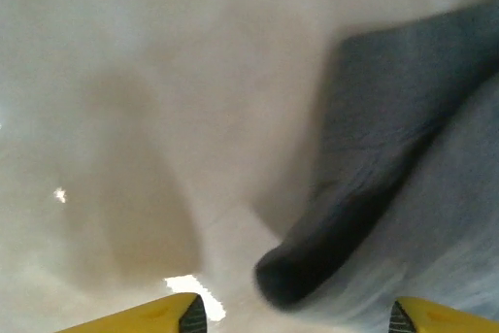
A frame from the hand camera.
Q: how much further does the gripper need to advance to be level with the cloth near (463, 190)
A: The cloth near (463, 190) is 1.1 cm ahead.
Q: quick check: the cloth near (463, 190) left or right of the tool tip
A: I'd say right.
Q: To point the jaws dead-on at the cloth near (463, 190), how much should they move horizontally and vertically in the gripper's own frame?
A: Go 3.9 cm to the right and 2.9 cm up.
